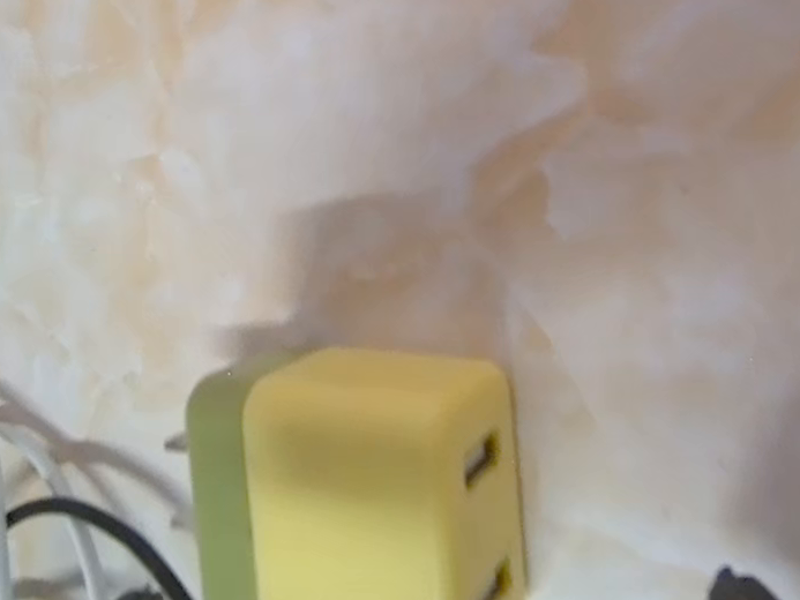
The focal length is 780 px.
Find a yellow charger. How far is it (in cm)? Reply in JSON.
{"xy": [354, 455], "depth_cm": 10.9}
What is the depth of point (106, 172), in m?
0.171
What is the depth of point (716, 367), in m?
0.109
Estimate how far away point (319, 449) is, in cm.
11.2
